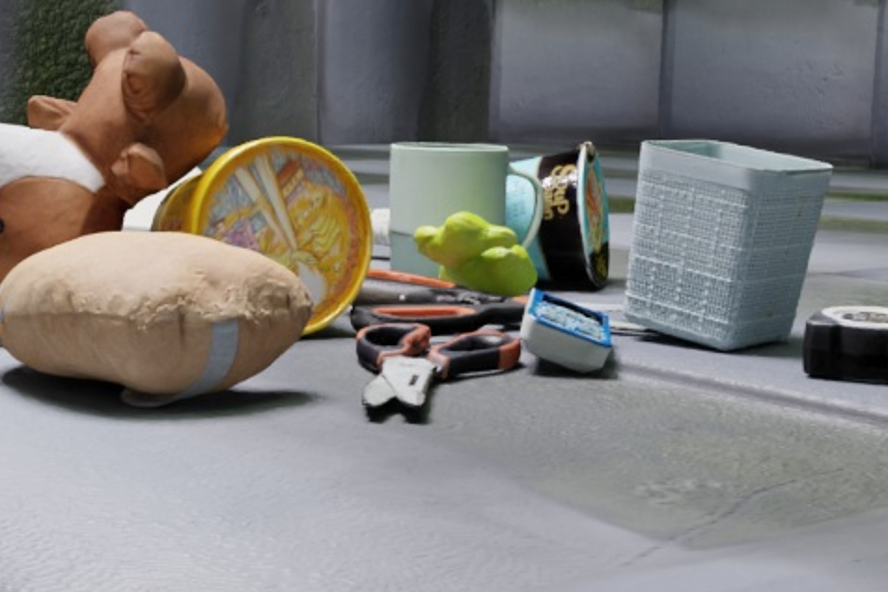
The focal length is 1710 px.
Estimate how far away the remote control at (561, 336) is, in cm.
96.5
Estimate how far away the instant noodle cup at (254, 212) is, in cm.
105.9
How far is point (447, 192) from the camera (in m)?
1.196
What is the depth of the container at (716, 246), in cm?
103.0
